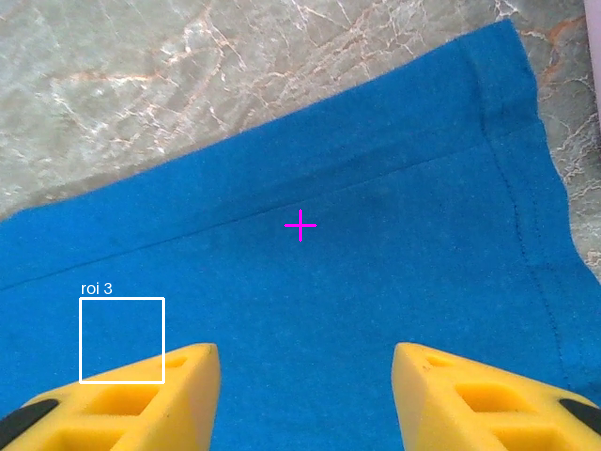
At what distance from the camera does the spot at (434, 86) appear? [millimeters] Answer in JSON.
{"answer_mm": 136}
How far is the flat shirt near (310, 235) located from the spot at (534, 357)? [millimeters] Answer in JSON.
{"answer_mm": 92}
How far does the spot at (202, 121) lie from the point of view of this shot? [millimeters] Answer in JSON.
{"answer_mm": 152}
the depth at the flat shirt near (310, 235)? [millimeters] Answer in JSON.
{"answer_mm": 142}
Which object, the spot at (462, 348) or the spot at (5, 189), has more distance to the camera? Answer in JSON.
{"answer": "spot at (5, 189)"}
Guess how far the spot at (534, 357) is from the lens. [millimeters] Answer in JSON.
{"answer_mm": 131}
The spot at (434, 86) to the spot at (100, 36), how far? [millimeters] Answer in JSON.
{"answer_mm": 143}
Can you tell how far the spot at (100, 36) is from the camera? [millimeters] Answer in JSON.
{"answer_mm": 159}
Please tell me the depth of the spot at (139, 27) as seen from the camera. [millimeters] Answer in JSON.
{"answer_mm": 156}
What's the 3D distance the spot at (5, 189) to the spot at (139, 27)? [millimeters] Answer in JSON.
{"answer_mm": 95}
